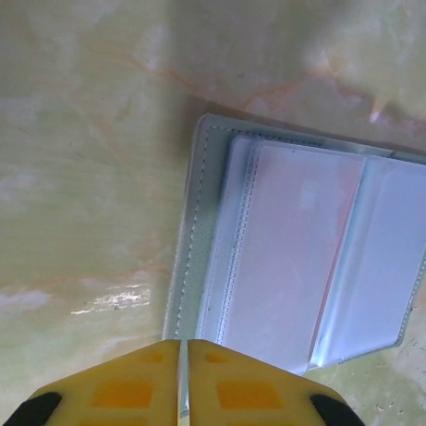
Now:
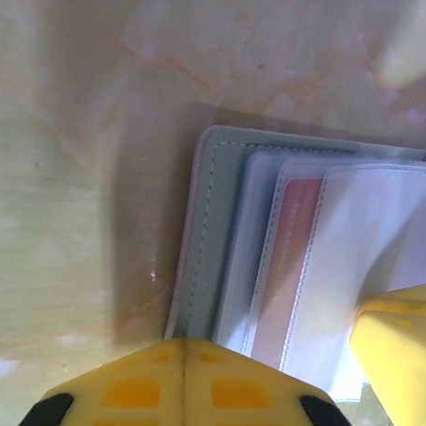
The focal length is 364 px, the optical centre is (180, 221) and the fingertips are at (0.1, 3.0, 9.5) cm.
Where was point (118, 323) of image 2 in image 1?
[128, 273]
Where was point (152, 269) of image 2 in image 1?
[155, 231]
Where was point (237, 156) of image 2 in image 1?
[224, 138]
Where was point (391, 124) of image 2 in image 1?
[356, 124]
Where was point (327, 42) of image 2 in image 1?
[295, 58]
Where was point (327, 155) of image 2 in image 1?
[296, 143]
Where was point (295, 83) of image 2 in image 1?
[268, 89]
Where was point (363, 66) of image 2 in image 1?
[327, 76]
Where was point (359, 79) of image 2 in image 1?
[324, 87]
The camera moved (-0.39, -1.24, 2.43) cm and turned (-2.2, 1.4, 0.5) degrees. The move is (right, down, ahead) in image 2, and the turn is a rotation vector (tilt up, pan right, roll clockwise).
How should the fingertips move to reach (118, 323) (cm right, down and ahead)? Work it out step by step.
Same point in image 1: (128, 273)
Lens distortion: small
Without the rotation = (128, 273) rotated by (2.2, -1.4, -0.5) degrees = (120, 259)
Shift in y = 259 − 323 = -64 px
Pixels from centre = 259 − 221 = 38 px
Depth = (focal length × move down − pixels from centre × move ahead) ÷ shift = (364 × (-1.24) − 38 × 2.43) ÷ (-64) = (-451.36 − 92.34) ÷ (-64) = -543.7 ÷ (-64) = 8.5 cm
Right of the camera = (x − centre x) × depth ÷ focal length = (118 − 180) × 8.5 ÷ 364 = -1.4 cm
Down from the camera = (y − centre y) × depth ÷ focal length = (323 − 221) × 8.5 ÷ 364 = 2.4 cm
From the fingertips = (right, down, depth) − fingertips = (-1.4, 2.4, 8.5) − (0.1, 3.0, 9.5) = (-1.5, -0.6, -1.0) cm
If I closed now, would that point be between the fingertips? maybe
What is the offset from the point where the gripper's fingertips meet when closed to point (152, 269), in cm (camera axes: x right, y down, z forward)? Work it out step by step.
Same point in image 1: (155, 231)
Lens distortion: small
Without the rotation = (155, 231) rotated by (2.2, -1.4, -0.5) degrees = (146, 217)
Shift in y = 217 − 269 = -52 px
Pixels from centre = 217 − 221 = -4 px
Depth = (focal length × move down − pixels from centre × move ahead) ÷ shift = (364 × (-1.24) − (-4) × 2.43) ÷ (-52) = (-451.36 − (-9.72)) ÷ (-52) = -441.64 ÷ (-52) = 8.5 cm
Right of the camera = (x − centre x) × depth ÷ focal length = (152 − 180) × 8.5 ÷ 364 = -0.7 cm
Down from the camera = (y − centre y) × depth ÷ focal length = (269 − 221) × 8.5 ÷ 364 = 1.1 cm
From the fingertips = (right, down, depth) − fingertips = (-0.7, 1.1, 8.5) − (0.1, 3.0, 9.5) = (-0.8, -1.9, -1.0) cm
If I closed now, would that point be between the fingertips? no
